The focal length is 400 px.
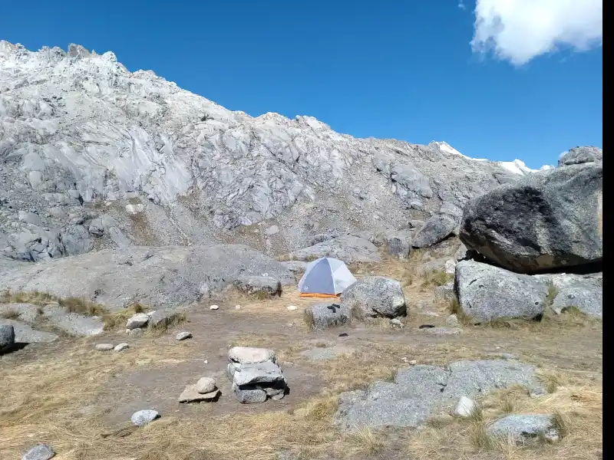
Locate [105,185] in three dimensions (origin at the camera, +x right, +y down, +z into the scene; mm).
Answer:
(-18703, -4097, 36725)

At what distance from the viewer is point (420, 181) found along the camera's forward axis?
47.2 meters

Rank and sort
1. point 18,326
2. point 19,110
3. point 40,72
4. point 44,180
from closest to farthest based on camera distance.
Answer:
point 18,326
point 44,180
point 19,110
point 40,72

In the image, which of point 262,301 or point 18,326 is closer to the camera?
point 18,326

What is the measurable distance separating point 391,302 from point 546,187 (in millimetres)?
5401

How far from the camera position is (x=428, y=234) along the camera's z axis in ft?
71.1

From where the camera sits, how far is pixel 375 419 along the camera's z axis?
5.38 metres

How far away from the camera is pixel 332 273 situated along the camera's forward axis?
15.9 meters

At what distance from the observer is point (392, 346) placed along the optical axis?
9185 millimetres

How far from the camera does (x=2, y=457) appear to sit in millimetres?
4782

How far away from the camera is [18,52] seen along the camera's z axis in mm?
57126

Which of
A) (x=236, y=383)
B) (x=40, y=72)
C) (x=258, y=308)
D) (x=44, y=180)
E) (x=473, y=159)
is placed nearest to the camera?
(x=236, y=383)

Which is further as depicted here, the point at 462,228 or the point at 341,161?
the point at 341,161

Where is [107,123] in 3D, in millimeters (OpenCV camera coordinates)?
(-21519, -11441, 42583)

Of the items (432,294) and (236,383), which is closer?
(236,383)

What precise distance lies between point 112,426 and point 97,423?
0.28 metres

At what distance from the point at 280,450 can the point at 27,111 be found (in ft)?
157

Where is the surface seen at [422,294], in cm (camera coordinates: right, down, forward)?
(415, 233, 1455)

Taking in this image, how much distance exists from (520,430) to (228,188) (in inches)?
1559

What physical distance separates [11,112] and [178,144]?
53.7 feet

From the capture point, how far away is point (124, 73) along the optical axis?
2173 inches

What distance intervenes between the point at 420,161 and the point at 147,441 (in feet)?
174

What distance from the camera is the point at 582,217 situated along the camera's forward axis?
10976 millimetres
